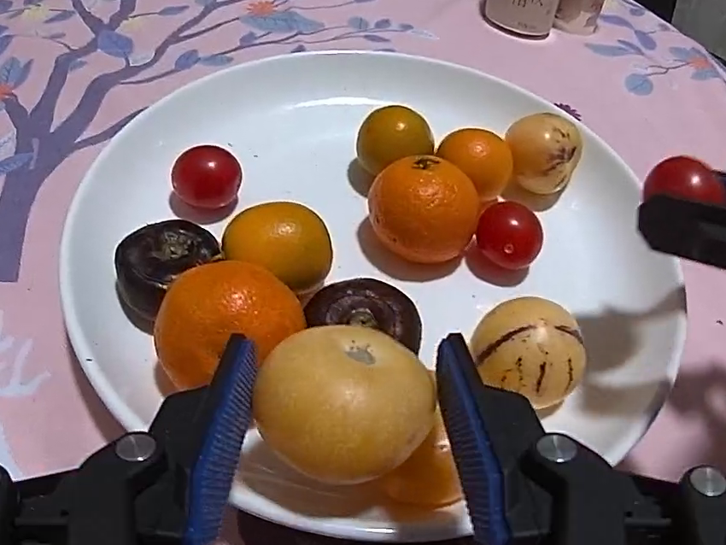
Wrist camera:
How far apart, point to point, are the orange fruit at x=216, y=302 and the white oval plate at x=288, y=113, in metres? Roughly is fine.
0.16 metres
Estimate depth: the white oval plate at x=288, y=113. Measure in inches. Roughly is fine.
11 inches
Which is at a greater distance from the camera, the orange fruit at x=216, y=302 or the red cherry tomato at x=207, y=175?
the red cherry tomato
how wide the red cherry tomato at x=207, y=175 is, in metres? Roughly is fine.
0.03 metres
